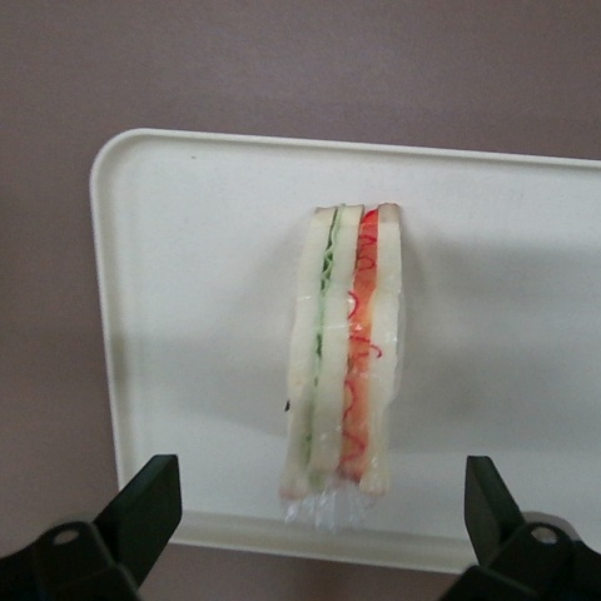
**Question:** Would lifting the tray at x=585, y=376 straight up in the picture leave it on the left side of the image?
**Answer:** no

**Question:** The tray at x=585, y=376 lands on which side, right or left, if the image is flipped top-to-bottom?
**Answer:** right

